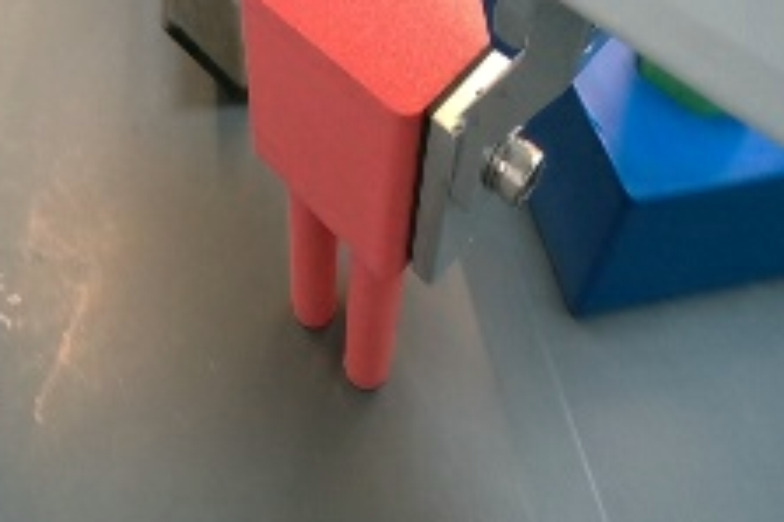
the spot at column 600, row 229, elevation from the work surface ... 33 millimeters
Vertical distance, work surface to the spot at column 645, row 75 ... 49 millimeters
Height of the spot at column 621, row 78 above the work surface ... 49 millimeters
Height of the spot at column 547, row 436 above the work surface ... 0 millimeters
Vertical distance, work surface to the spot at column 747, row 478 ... 0 millimeters
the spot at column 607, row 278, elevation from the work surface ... 18 millimeters
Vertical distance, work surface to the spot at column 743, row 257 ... 15 millimeters
